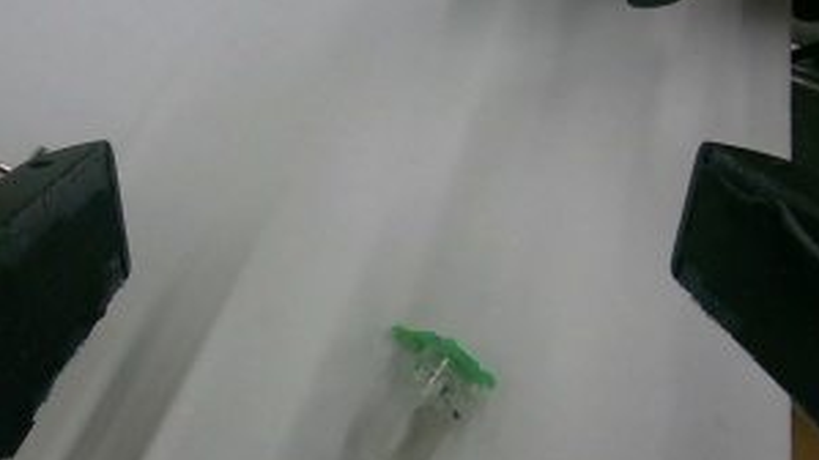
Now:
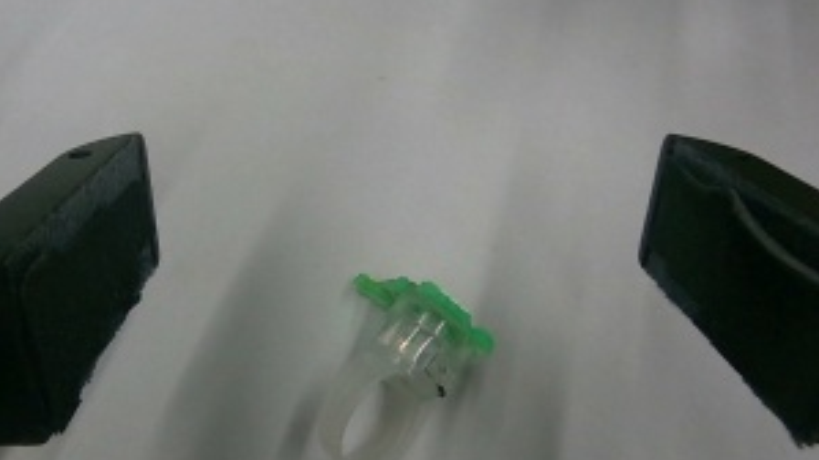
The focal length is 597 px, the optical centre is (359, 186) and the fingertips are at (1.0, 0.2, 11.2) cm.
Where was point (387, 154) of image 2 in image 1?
[416, 226]
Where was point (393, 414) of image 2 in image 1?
[421, 432]
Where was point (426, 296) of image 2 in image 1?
[446, 347]
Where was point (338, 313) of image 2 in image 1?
[380, 352]
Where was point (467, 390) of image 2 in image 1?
[474, 414]
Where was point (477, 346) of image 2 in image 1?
[483, 383]
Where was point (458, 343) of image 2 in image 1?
[469, 381]
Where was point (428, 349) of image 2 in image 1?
[448, 385]
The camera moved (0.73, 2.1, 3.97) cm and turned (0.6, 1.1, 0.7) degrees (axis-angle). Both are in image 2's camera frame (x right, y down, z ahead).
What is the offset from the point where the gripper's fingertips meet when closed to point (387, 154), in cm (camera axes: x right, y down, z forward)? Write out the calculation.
Match in image 1: (416, 226)
Lens distortion: small
With the camera's turn undone = (416, 226) rotated by (-0.6, -1.1, -0.7) degrees = (405, 232)
Shift in y = 232 - 154 = 78 px
Pixels from centre = 232 - 186 = 46 px
Depth = (focal length * move down - pixels from centre * move ahead) / shift = (597 * 2.1 - 46 * 3.97) / 78 = (1253.7 - 182.62) / 78 = 1071.08 / 78 = 13.7 cm
Right of the camera = (x - centre x) * depth / focal length = (387 - 359) * 13.7 / 597 = 0.6 cm
Down from the camera = (y - centre y) * depth / focal length = (154 - 186) * 13.7 / 597 = -0.7 cm
Offset = (right, down, depth) - fingertips = (0.6, -0.7, 13.7) - (1.0, 0.2, 11.2) = (-0.4, -0.9, 2.5) cm
Between the fingers? no
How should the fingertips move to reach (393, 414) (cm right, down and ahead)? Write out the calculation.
Match in image 1: (421, 432)
Lens distortion: small
With the camera's turn undone = (421, 432) rotated by (-0.6, -1.1, -0.7) degrees = (413, 438)
Shift in y = 438 - 414 = 24 px
Pixels from centre = 438 - 186 = 252 px
Depth = (focal length * move down - pixels from centre * move ahead) / shift = (597 * 2.1 - 252 * 3.97) / 24 = (1253.7 - 1000.44) / 24 = 253.26 / 24 = 10.6 cm
Right of the camera = (x - centre x) * depth / focal length = (393 - 359) * 10.6 / 597 = 0.6 cm
Down from the camera = (y - centre y) * depth / focal length = (414 - 186) * 10.6 / 597 = 4.0 cm
Offset = (right, down, depth) - fingertips = (0.6, 4.0, 10.6) - (1.0, 0.2, 11.2) = (-0.4, 3.8, -0.6) cm
Between the fingers? no
